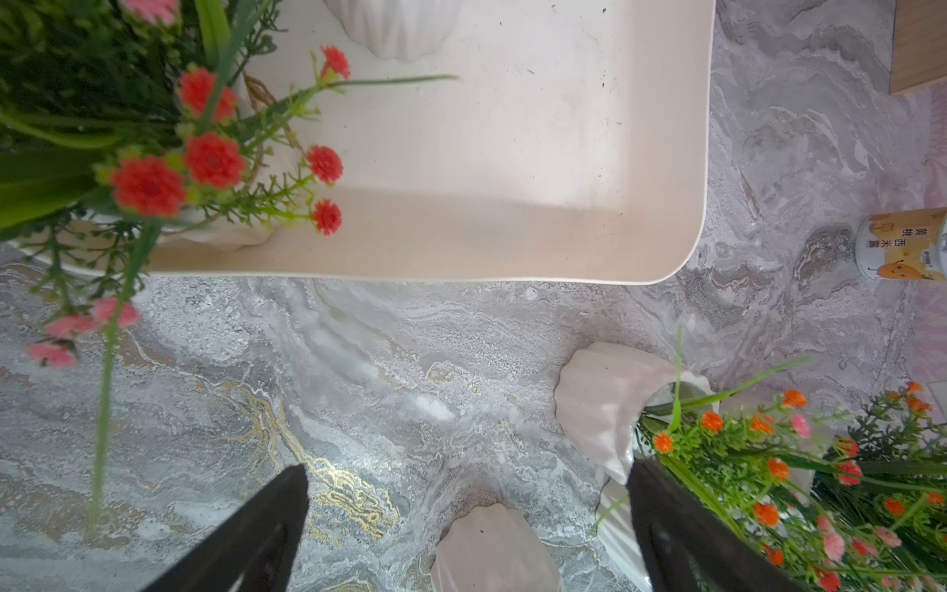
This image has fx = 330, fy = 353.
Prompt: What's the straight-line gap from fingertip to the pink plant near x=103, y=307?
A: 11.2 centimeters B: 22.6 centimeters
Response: A

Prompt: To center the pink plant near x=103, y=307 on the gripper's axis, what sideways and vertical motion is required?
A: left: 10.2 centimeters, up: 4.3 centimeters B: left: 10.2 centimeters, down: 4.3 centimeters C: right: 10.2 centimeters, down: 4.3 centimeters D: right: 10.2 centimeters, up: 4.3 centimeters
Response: A

